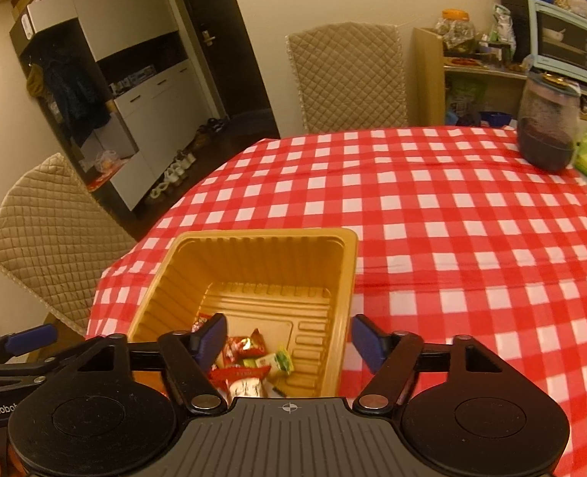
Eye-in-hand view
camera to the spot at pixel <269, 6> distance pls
About 0.970 meters

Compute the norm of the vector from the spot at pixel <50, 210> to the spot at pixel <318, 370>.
About 0.899 meters

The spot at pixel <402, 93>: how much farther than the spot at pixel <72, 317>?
About 0.314 meters

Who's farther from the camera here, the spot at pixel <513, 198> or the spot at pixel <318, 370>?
The spot at pixel <513, 198>

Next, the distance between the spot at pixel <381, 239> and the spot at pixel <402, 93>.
About 0.901 meters

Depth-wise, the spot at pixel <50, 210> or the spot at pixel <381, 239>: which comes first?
The spot at pixel <381, 239>

